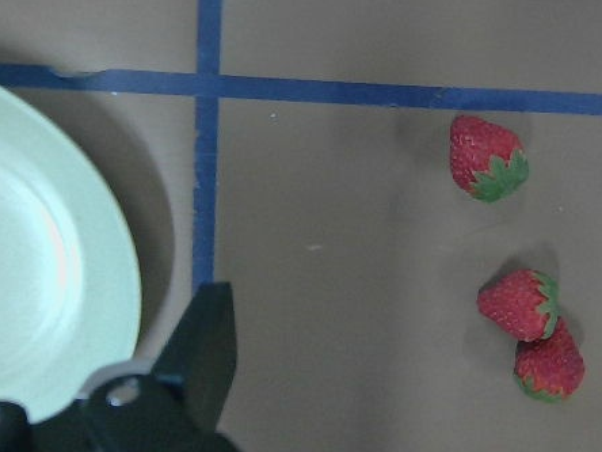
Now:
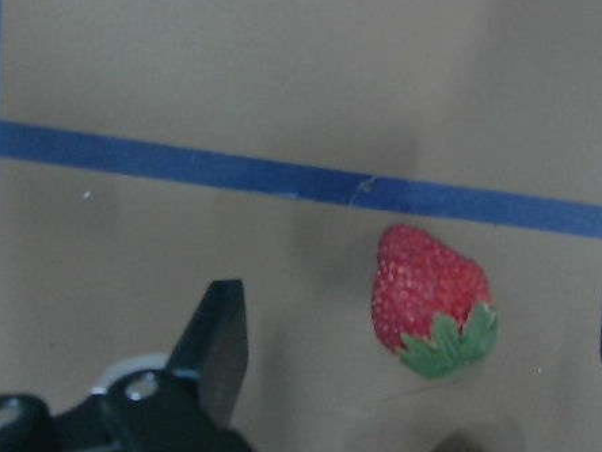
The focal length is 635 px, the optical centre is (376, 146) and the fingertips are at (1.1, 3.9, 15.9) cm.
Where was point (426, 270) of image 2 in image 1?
[482, 135]
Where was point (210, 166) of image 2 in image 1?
[344, 91]
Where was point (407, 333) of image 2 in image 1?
[475, 170]
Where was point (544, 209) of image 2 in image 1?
[551, 98]
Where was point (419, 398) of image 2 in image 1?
[485, 233]
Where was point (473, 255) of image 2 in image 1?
[509, 132]
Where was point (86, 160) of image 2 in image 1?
[272, 95]
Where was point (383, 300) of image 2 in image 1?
[457, 157]
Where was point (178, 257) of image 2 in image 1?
[329, 150]
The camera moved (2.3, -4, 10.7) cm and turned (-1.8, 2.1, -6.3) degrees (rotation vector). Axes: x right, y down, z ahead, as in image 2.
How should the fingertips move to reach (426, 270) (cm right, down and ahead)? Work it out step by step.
In image 1: (482, 135)
Lens distortion: small
With the camera's turn undone = (482, 135) rotated by (1.8, -2.1, 6.3) degrees = (460, 126)
Disparity in y = 126 − 270 = -144 px
Pixels from centre = 126 − 146 = -20 px
Depth = (focal length × move down − pixels from centre × move ahead) ÷ disparity = (635 × (-4) − (-20) × 10.7) ÷ (-144) = (-2540 − (-214)) ÷ (-144) = -2326 ÷ (-144) = 16.2 cm
Right of the camera = (x − centre x) × depth ÷ focal length = (426 − 376) × 16.2 ÷ 635 = 1.3 cm
Down from the camera = (y − centre y) × depth ÷ focal length = (270 − 146) × 16.2 ÷ 635 = 3.2 cm
Offset = (right, down, depth) − fingertips = (1.3, 3.2, 16.2) − (1.1, 3.9, 15.9) = (0.2, -0.7, 0.3) cm
Between the fingers? yes
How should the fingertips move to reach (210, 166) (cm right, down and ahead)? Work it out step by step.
In image 1: (344, 91)
Lens distortion: small
With the camera's turn undone = (344, 91) rotated by (1.8, -2.1, 6.3) degrees = (328, 66)
Disparity in x = 328 − 210 = 118 px
Pixels from centre = 328 − 376 = -48 px
Depth = (focal length × move right − pixels from centre × move ahead) ÷ disparity = (635 × 2.3 − (-48) × 10.7) ÷ 118 = (1460.5 − (-513.6)) ÷ 118 = 1974.1 ÷ 118 = 16.7 cm
Right of the camera = (x − centre x) × depth ÷ focal length = (210 − 376) × 16.7 ÷ 635 = -4.4 cm
Down from the camera = (y − centre y) × depth ÷ focal length = (166 − 146) × 16.7 ÷ 635 = 0.5 cm
Offset = (right, down, depth) − fingertips = (-4.4, 0.5, 16.7) − (1.1, 3.9, 15.9) = (-5.5, -3.4, 0.8) cm
Between the fingers? no
